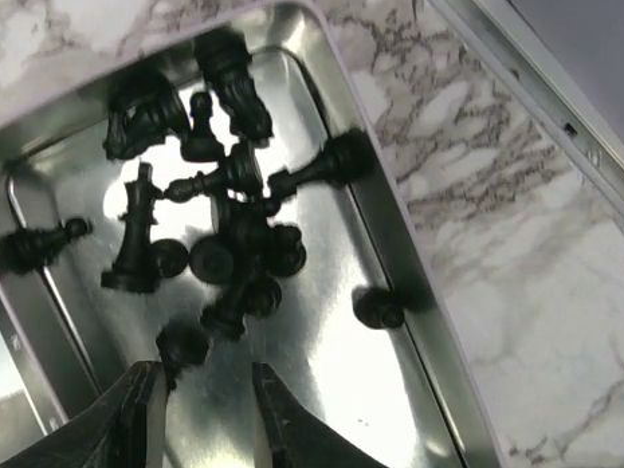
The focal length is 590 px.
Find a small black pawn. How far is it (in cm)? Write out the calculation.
Location: (200, 149)
Opposite edges: (202, 91), (202, 161)
Size in the image = 161 - 91 = 70 px
True size ≈ 2.5 cm
Distance = focal length · true size / size in the image = 590 · 2.5 / 70 = 21.1 cm
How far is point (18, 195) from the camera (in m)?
0.21
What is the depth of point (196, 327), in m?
0.21
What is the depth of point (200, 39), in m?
0.16
